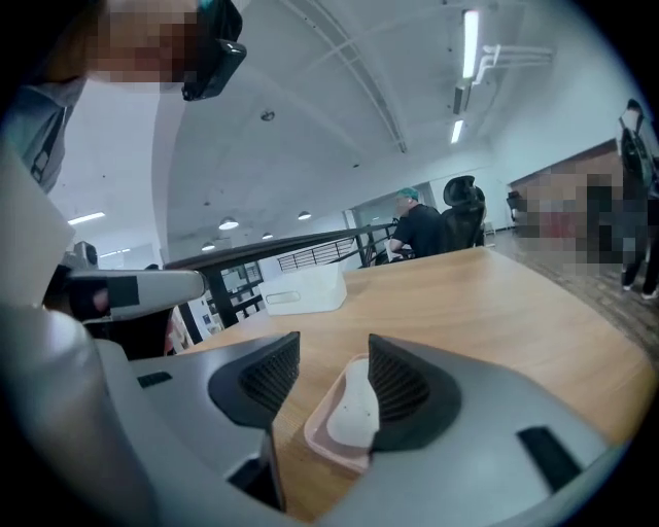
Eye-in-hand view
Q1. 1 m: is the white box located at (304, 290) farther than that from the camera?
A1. No.

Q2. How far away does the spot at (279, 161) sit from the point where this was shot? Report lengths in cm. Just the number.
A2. 369.0

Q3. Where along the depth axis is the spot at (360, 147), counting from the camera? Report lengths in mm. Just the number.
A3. 4009

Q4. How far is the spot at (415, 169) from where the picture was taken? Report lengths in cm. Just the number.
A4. 447.6

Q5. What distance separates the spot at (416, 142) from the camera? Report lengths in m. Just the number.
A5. 3.896

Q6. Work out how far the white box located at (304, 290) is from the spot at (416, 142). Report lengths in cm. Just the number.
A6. 589.5

